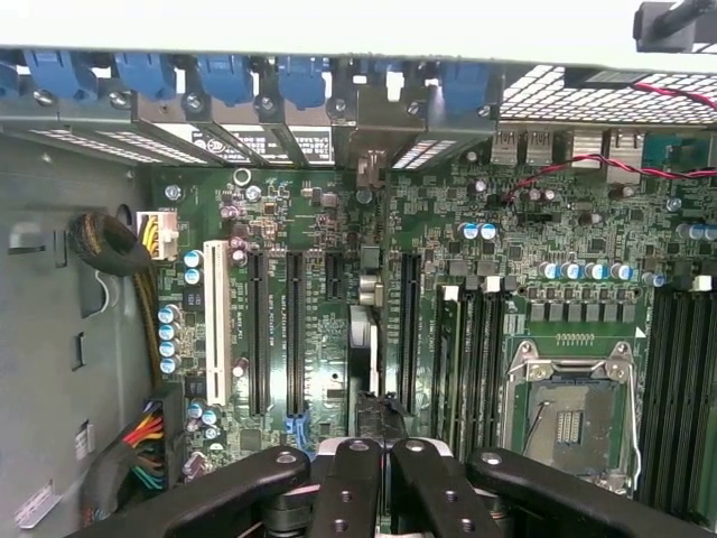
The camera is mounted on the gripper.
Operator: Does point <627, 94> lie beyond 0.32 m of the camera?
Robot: No
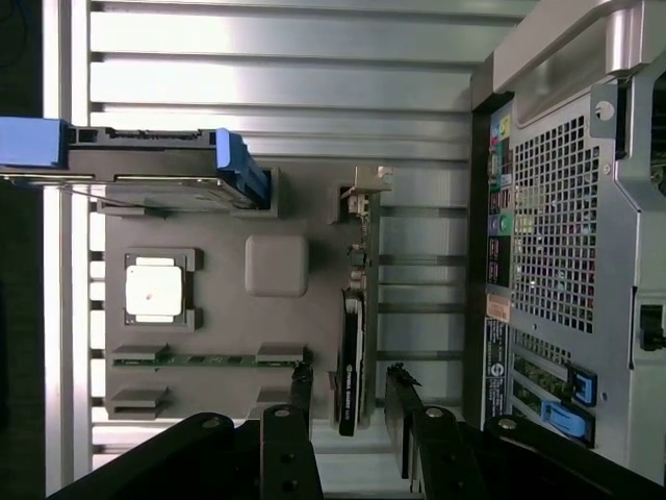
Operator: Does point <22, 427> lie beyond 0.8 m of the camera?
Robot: Yes
